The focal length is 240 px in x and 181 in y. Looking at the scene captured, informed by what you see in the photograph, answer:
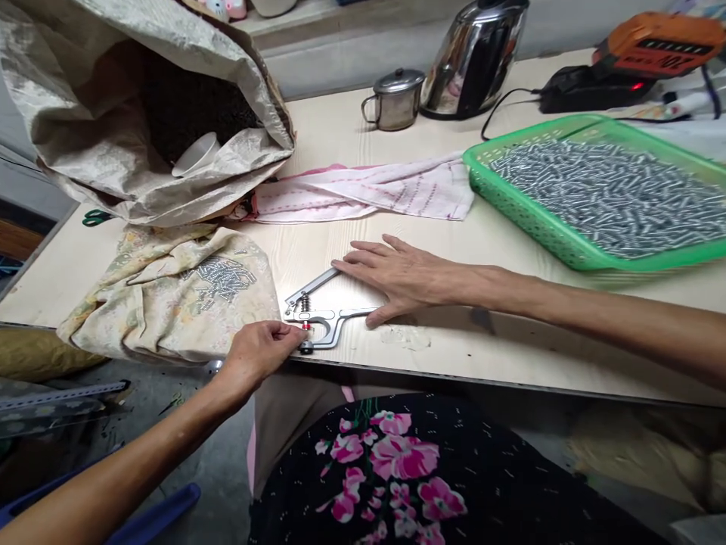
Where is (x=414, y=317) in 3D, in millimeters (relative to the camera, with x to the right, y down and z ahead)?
(59, 74, 323)

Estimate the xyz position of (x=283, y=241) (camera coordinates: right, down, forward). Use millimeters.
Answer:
(-135, -70, 383)

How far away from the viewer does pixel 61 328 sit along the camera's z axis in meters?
0.278

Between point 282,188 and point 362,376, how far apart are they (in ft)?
1.442

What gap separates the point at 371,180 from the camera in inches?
15.43

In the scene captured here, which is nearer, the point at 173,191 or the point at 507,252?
the point at 173,191

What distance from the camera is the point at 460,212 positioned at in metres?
0.397

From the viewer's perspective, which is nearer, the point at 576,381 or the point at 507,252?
the point at 576,381

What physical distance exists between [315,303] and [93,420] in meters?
1.390

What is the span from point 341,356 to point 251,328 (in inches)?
4.80

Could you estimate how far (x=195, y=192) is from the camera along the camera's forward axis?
1.003 ft

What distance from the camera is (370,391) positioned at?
1.278ft

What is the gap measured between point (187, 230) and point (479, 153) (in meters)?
0.474

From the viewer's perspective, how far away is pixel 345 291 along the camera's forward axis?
0.340 m

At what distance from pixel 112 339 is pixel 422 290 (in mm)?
439

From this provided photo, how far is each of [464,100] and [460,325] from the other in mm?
503

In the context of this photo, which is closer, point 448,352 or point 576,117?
point 448,352

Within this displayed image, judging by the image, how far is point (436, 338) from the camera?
0.311 meters

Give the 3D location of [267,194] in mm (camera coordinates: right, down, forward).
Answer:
(-165, -180, 384)

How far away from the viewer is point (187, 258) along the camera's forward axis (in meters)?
0.328

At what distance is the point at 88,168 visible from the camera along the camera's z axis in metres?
0.248
